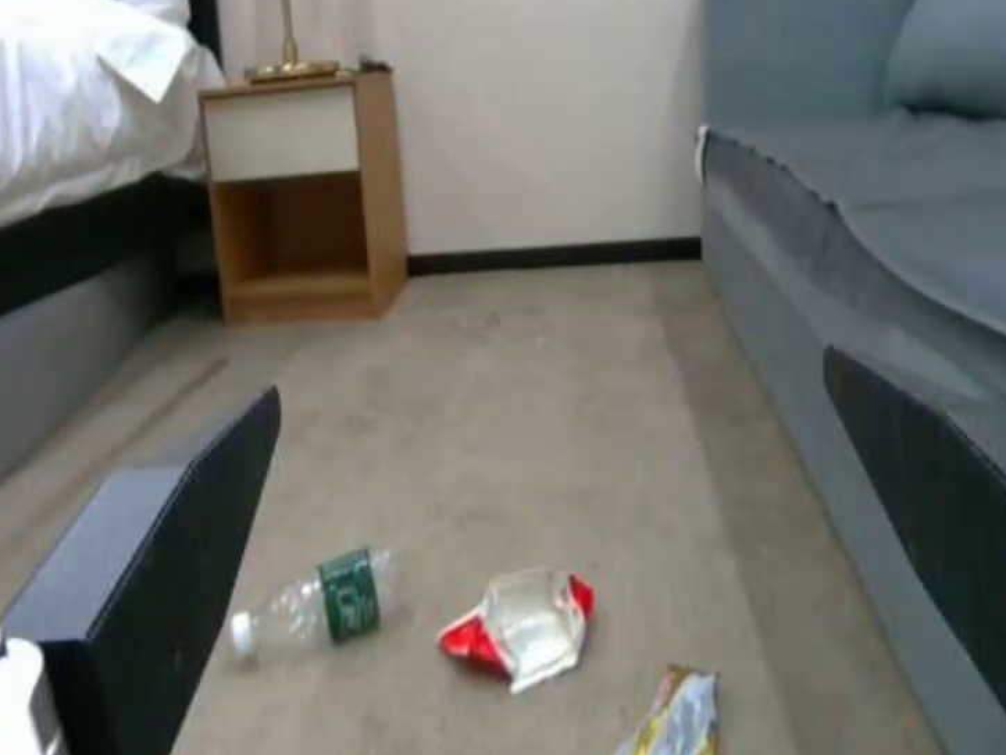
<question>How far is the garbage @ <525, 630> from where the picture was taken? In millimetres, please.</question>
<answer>I'd say 668 millimetres.</answer>
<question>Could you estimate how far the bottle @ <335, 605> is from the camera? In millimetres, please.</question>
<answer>I'd say 700 millimetres.</answer>
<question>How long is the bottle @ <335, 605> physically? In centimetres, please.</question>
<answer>Approximately 18.7 centimetres.</answer>
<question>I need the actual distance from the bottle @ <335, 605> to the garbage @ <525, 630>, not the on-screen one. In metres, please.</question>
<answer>Around 0.197 metres, point to point.</answer>
